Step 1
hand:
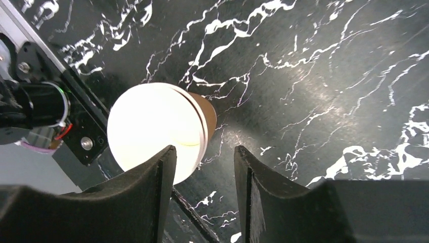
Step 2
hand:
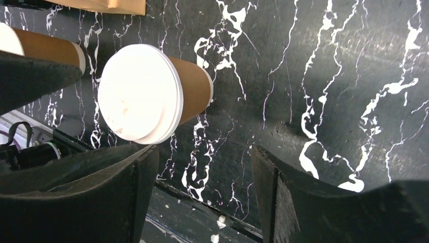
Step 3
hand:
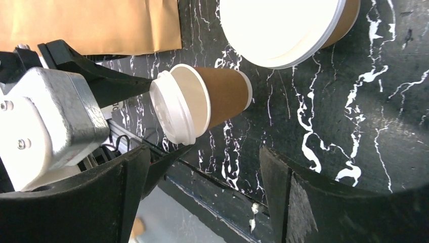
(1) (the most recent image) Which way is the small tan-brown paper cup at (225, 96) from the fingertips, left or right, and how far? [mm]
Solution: 22 mm to the right
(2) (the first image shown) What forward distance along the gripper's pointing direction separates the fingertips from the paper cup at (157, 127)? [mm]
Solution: around 32 mm
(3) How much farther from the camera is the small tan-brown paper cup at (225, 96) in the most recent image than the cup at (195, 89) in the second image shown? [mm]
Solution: 39 mm
